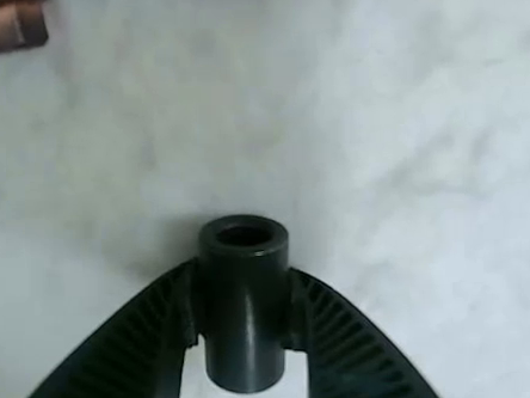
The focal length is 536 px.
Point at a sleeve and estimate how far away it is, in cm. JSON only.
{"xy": [243, 292], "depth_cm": 12.1}
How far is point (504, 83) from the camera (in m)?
0.117
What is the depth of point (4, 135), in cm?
12.1
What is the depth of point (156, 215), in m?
0.130
